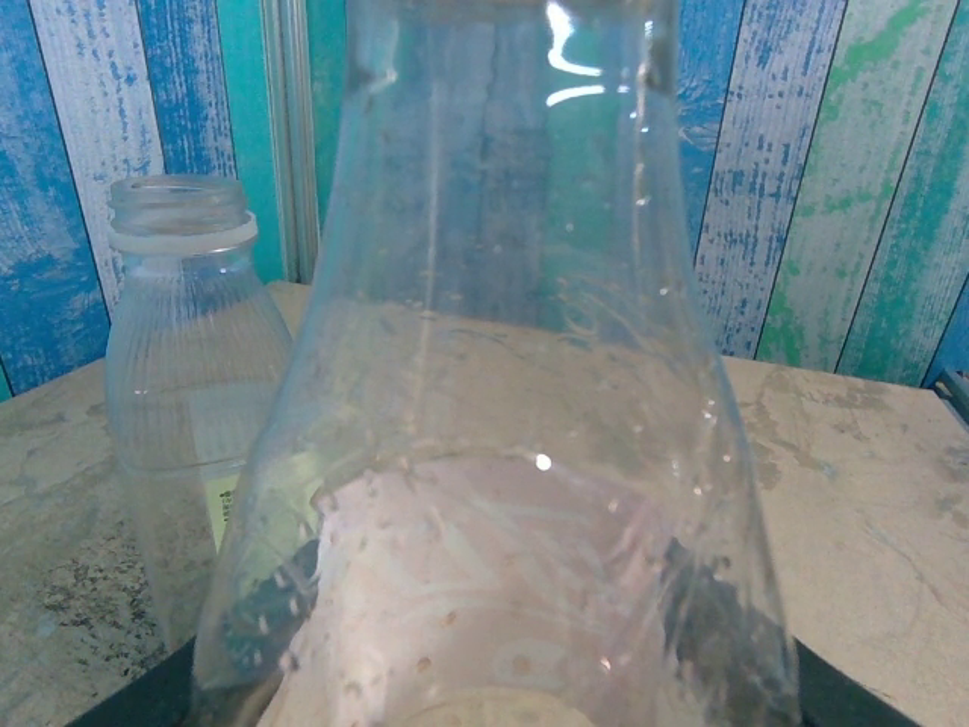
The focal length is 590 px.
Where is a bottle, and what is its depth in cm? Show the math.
Pixel: (200, 333)
Edge pixels: (108, 411), (265, 415)
Span in pixels = √((265 − 108)² + (415 − 411)²) = 157 px
True span ≈ 4.5 cm
Depth = focal length × true span ÷ span in pixels = 590 × 4.5 ÷ 157 = 16.9 cm
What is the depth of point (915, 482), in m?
0.404
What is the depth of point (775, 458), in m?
0.423
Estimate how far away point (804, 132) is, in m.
0.541
